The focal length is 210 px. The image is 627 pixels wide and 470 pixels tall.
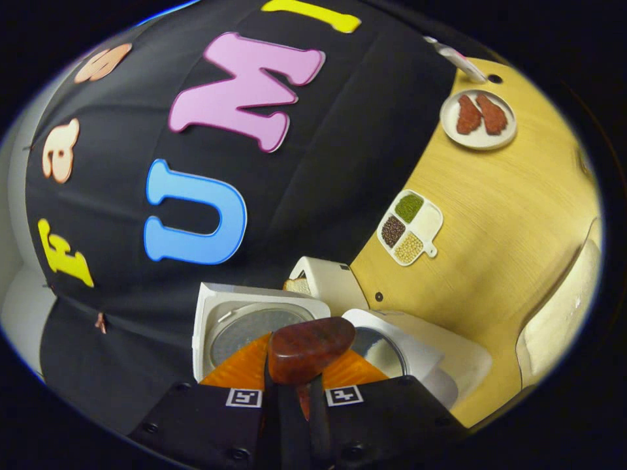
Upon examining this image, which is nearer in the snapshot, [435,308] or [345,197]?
[435,308]

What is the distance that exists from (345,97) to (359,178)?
252 millimetres

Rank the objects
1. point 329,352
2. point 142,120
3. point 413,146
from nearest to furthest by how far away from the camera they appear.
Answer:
point 329,352
point 142,120
point 413,146

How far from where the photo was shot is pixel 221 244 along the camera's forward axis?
0.524 m

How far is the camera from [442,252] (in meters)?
0.362

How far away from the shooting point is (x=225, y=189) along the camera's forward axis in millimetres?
463

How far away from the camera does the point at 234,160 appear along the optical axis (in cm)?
43.8

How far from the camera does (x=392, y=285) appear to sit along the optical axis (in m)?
0.459

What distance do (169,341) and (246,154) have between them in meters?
0.830

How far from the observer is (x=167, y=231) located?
466mm

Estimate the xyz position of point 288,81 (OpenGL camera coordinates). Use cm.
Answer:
(-4.4, 41.2, -36.4)

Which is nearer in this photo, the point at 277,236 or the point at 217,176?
the point at 217,176

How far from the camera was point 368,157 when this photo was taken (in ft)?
1.674

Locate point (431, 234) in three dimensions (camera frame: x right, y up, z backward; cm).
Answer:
(24.6, 0.2, -38.6)

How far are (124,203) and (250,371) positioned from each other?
0.608 metres

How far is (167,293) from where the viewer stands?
0.539m

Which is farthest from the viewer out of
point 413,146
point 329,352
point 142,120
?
point 413,146

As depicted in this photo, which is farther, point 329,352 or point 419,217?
point 419,217

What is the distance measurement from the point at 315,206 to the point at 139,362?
3.500ft

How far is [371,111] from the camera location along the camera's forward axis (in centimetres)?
44.1

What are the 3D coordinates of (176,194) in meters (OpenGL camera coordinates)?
(-0.337, 0.117, -0.430)

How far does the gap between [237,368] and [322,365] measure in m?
0.041

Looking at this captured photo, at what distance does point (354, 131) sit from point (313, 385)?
55.3cm
